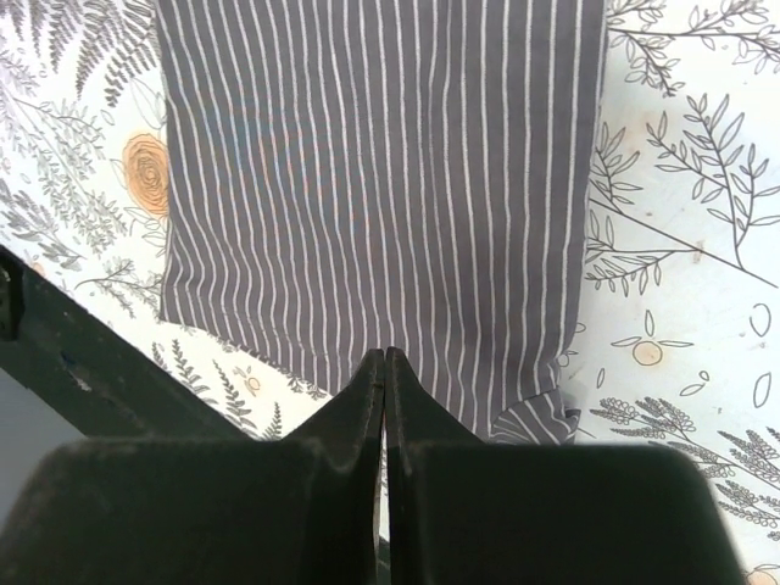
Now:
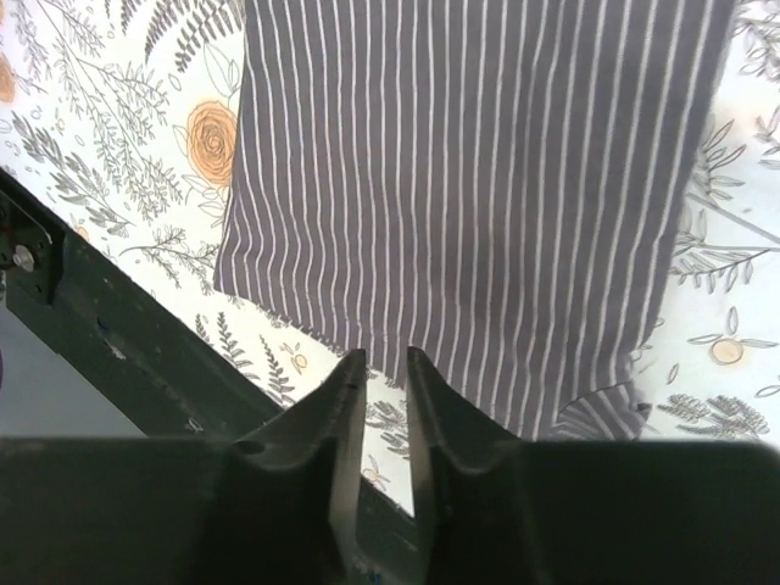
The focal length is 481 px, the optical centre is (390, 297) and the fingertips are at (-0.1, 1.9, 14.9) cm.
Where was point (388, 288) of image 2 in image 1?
[324, 309]
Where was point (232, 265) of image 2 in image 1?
[175, 294]
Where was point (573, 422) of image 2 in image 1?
[508, 432]
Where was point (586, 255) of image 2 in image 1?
[502, 267]
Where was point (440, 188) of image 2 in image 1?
[361, 208]
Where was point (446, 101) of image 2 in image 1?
[356, 123]
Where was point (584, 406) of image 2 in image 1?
[513, 416]
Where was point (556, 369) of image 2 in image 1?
[486, 381]
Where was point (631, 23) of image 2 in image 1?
[511, 41]
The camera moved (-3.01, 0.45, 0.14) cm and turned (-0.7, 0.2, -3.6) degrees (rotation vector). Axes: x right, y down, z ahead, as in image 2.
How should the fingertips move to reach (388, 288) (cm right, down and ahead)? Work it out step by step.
Match in image 1: (324, 309)
Lens distortion: small
With the camera's turn undone = (324, 309) rotated by (0.7, -0.2, 3.6) degrees = (322, 299)
Shift in x = 322 - 388 = -66 px
Pixels from centre = 322 - 390 = -68 px
Depth = (focal length · move right - pixels from centre · move ahead) / shift = (481 · (-3.01) - (-68) · 0.14) / (-66) = (-1447.81 - (-9.52)) / (-66) = -1438.29 / (-66) = 21.8 cm
Right of the camera = (x - centre x) · depth / focal length = (388 - 390) · 21.8 / 481 = -0.1 cm
Down from the camera = (y - centre y) · depth / focal length = (288 - 297) · 21.8 / 481 = -0.4 cm
From the fingertips = (right, down, depth) - fingertips = (-0.1, -0.4, 21.8) - (-0.1, 1.9, 14.9) = (0.0, -2.3, 6.9) cm
Between the fingers? no
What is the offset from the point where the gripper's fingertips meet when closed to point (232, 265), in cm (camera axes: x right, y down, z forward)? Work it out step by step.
Match in image 1: (175, 294)
Lens distortion: small
With the camera's turn undone = (175, 294) rotated by (0.7, -0.2, 3.6) degrees = (174, 275)
Shift in x = 174 - 232 = -58 px
Pixels from centre = 174 - 390 = -216 px
Depth = (focal length · move right - pixels from centre · move ahead) / shift = (481 · (-3.01) - (-216) · 0.14) / (-58) = (-1447.81 - (-30.24)) / (-58) = -1417.57 / (-58) = 24.4 cm
Right of the camera = (x - centre x) · depth / focal length = (232 - 390) · 24.4 / 481 = -8.0 cm
Down from the camera = (y - centre y) · depth / focal length = (265 - 297) · 24.4 / 481 = -1.6 cm
From the fingertips = (right, down, depth) - fingertips = (-8.0, -1.6, 24.4) - (-0.1, 1.9, 14.9) = (-7.9, -3.5, 9.5) cm
Between the fingers? no
